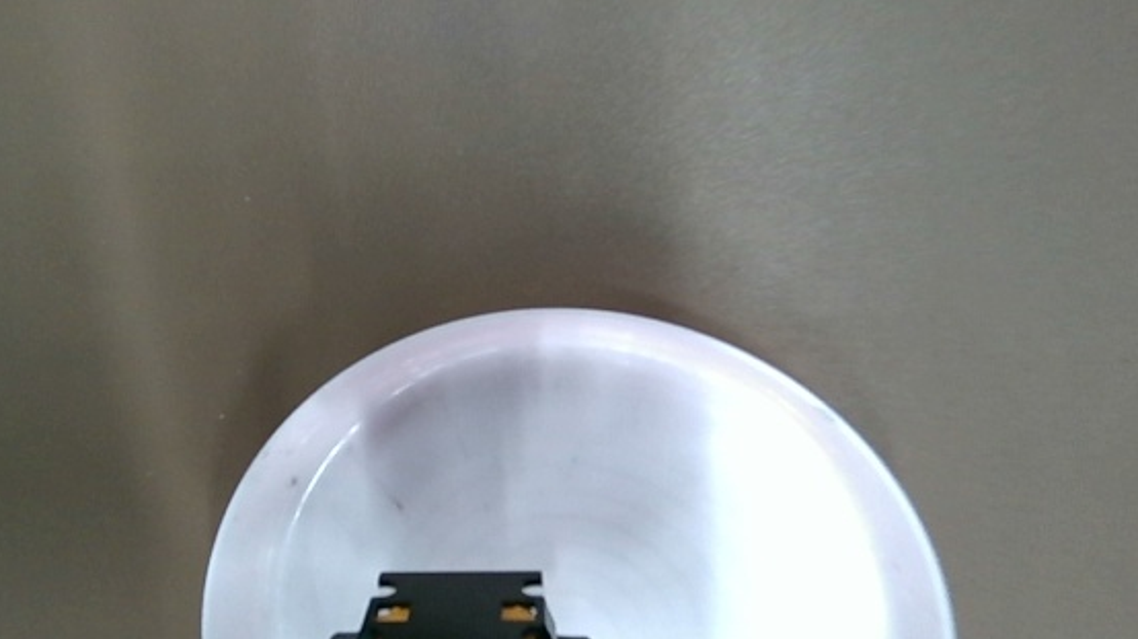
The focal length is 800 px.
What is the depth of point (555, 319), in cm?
17.6
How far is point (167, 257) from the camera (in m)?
0.194
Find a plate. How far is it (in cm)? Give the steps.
Position in the image: (715, 531)
Edge pixels: (239, 488), (950, 606)
Span in pixels = sqrt((950 - 239)^2 + (606 - 488)^2) = 721 px
Actual span: about 17.0 cm
Distance from the camera = focal length * actual span / span in pixels = 800 * 17.0 / 721 = 18.9 cm
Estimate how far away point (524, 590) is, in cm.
15.9
